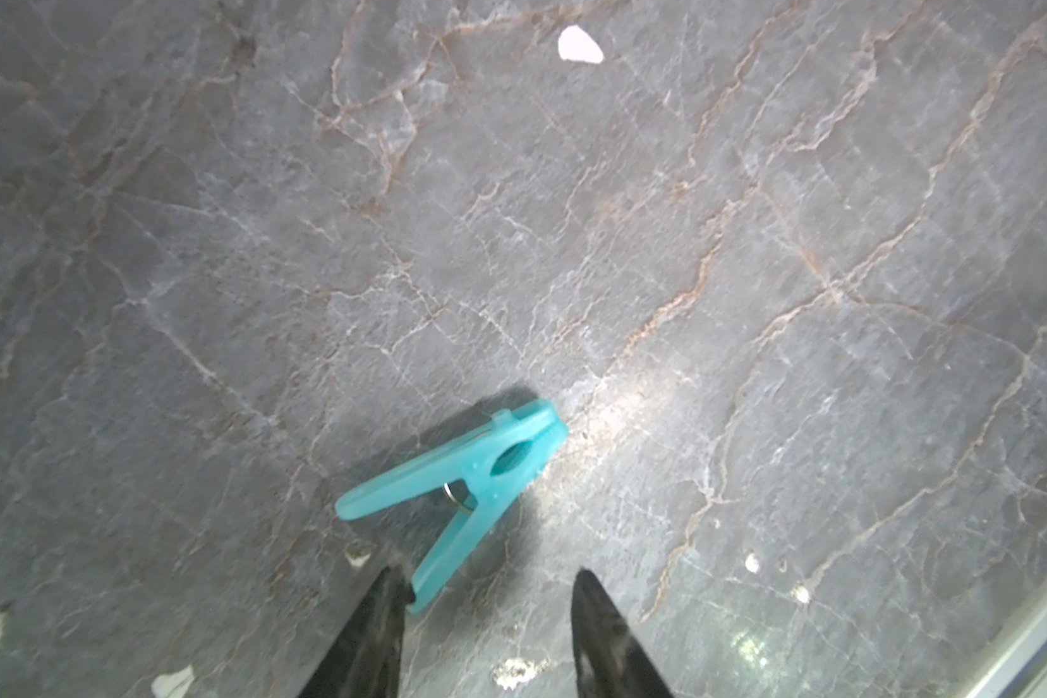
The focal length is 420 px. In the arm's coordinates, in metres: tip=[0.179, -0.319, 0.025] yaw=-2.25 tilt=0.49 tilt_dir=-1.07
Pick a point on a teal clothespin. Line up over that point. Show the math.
Teal clothespin: pixel (481, 462)
Spot straight below the gripper: (470, 553)
Error right in the image ~ 0.001 m
Error up in the image ~ 0.025 m
Image right, in the arm's axes = (cos(yaw), sin(yaw)) = (cos(-2.25), sin(-2.25)) = (-0.628, -0.778)
Image up, in the arm's axes = (-sin(yaw), cos(yaw)) = (0.778, -0.628)
Move = error right * image right + error up * image up = 0.001 * (-0.628, -0.778) + 0.025 * (0.778, -0.628) = (0.019, -0.016) m
New position = tip + move = (0.179, -0.319) + (0.019, -0.016) = (0.198, -0.335) m
Length of the move = sqrt(0.019**2 + (-0.016)**2) = 0.025 m
Lined up before moving (within 0.02 m)? 0.025 >= 0.02, so no
